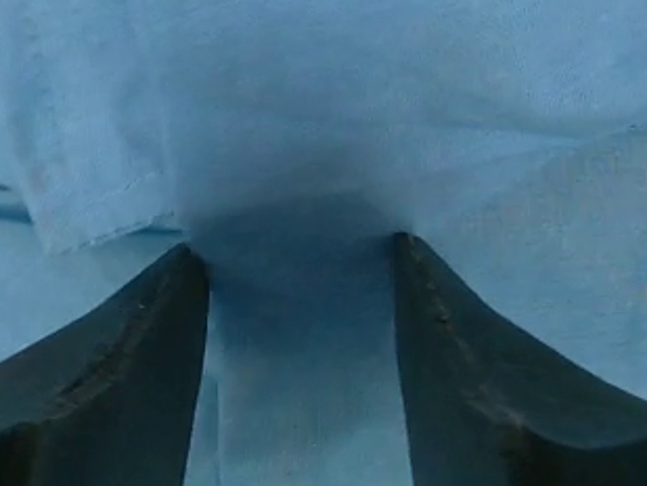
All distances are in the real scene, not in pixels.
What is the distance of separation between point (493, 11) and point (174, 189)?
0.06 metres

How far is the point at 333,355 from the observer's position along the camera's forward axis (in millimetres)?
162

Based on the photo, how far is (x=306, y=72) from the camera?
0.462 ft

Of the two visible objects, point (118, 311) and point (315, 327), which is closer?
point (118, 311)

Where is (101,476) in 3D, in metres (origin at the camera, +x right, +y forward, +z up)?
(-0.021, 0.082, -0.022)

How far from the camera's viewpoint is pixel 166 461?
0.11 metres

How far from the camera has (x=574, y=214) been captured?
0.512 feet

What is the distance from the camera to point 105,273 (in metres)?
0.15

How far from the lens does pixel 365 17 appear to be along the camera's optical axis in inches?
5.50

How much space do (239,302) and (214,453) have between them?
30 millimetres

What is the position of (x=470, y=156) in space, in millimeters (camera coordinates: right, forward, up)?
(27, 150, 16)

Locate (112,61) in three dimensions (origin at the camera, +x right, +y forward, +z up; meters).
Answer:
(-0.036, 0.139, 0.031)

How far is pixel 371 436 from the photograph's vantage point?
0.17 metres

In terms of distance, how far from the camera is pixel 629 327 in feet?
0.52

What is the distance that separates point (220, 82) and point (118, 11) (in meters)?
0.02

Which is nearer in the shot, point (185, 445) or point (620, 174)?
point (185, 445)

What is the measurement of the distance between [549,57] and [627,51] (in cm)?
1.5

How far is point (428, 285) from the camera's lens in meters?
0.12

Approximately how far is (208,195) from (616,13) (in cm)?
7.9

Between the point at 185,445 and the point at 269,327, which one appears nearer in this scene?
the point at 185,445
